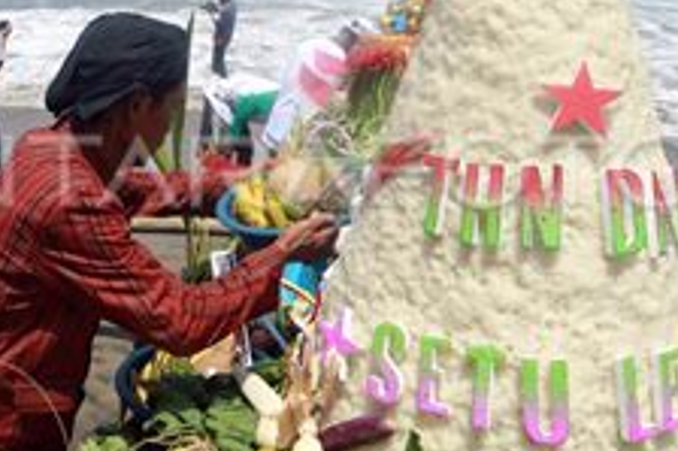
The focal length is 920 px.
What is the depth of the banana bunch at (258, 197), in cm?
257.9
